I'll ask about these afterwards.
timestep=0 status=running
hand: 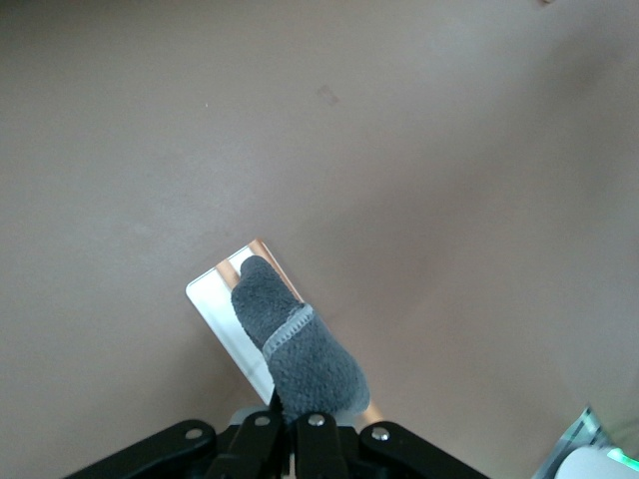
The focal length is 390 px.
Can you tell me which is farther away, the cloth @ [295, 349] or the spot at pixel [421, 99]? spot at pixel [421, 99]
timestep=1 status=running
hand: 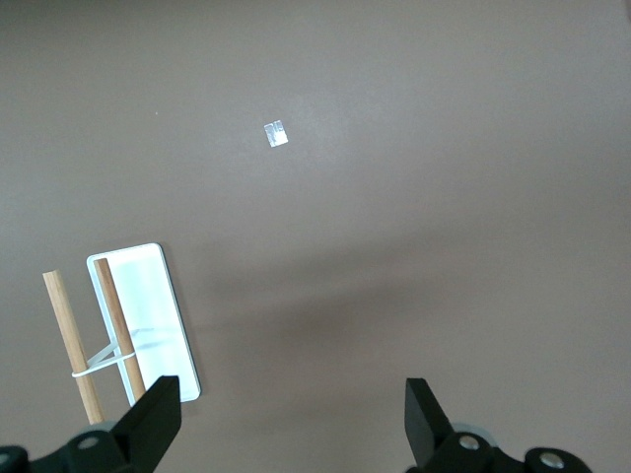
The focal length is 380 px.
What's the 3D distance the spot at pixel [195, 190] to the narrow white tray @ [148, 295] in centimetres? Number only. 16.4
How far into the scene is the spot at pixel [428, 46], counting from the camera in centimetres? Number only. 49.0
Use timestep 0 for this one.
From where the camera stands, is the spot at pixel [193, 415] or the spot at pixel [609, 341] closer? spot at pixel [193, 415]
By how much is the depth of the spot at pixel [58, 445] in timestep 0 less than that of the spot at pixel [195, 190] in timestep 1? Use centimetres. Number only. 14.7
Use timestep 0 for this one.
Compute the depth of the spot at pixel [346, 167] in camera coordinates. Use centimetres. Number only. 52.5
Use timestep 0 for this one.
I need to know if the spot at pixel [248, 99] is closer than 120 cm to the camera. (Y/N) Y
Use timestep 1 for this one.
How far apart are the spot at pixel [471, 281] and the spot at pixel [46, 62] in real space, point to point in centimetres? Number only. 63.9
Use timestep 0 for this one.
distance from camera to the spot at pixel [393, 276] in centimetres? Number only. 52.8
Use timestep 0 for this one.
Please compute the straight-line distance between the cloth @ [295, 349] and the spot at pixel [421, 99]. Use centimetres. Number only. 54.8
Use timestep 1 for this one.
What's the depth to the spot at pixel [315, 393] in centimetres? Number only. 56.1
